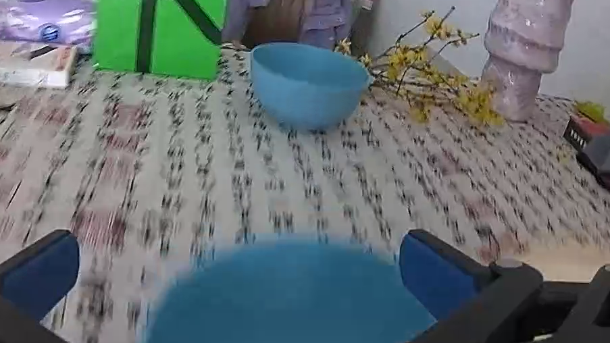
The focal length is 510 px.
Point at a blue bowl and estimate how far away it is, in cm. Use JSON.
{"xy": [309, 88], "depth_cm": 53.8}
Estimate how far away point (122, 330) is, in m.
0.297
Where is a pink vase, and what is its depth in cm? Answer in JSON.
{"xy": [526, 30], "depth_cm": 68.5}
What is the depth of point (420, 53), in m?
0.670
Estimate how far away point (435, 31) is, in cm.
65.3
